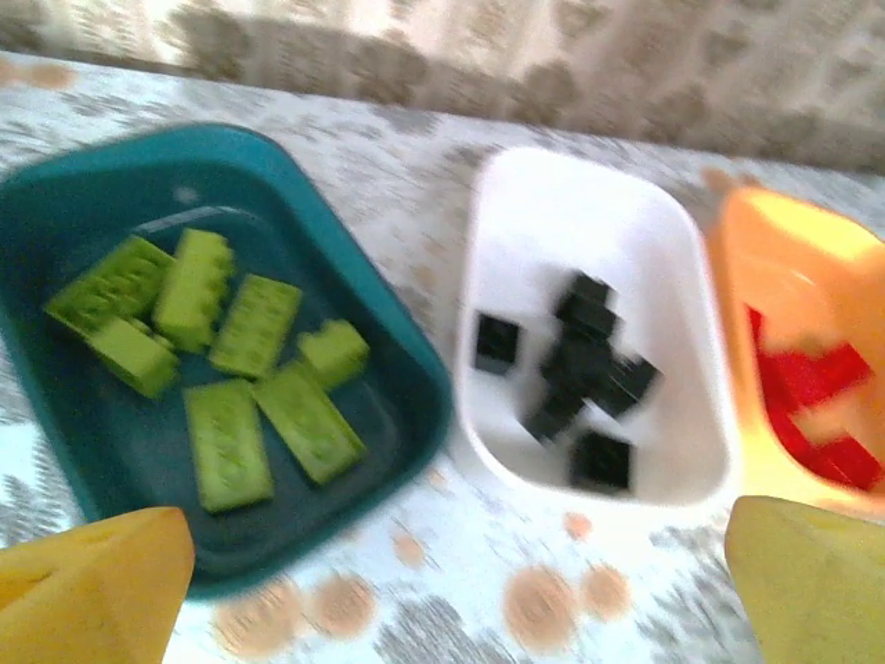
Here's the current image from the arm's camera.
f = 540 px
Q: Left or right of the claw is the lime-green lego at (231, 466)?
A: Left
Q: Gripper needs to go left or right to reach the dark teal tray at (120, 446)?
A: Left
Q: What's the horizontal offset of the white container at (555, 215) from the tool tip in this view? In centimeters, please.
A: Right 8.1 centimeters
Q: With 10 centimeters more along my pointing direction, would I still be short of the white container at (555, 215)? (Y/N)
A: Y
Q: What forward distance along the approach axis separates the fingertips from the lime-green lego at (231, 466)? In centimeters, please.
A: 14.7 centimeters
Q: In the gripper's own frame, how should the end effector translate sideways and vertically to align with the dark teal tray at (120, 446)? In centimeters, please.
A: Left 16.9 centimeters, down 9.9 centimeters
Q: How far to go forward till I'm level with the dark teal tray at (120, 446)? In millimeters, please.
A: 150 millimeters
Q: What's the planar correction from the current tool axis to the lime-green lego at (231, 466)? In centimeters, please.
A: Left 11.2 centimeters, down 10.9 centimeters
